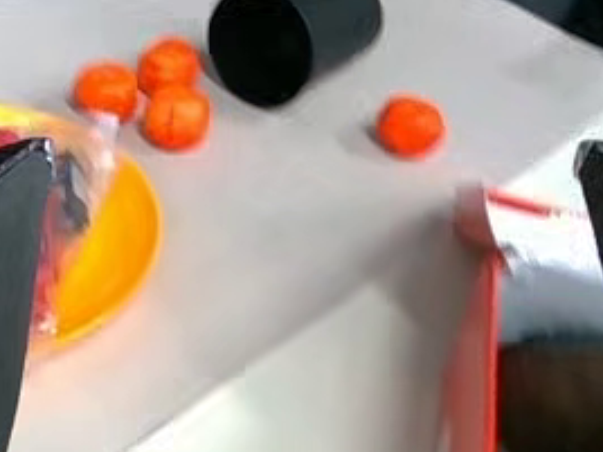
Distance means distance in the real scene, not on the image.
**how far apart point (266, 154) and point (246, 378)
Answer in a sentence.**
Measured point to point, point (266, 154) and point (246, 378) are 179 millimetres apart.

**For this image, determine the depth of point (266, 154). Answer in a sentence.**
From the lens, point (266, 154) is about 540 millimetres away.

**I'm wondering how far point (280, 48) is from point (280, 331). Answer in a sentence.**
Point (280, 331) and point (280, 48) sit about 262 millimetres from each other.

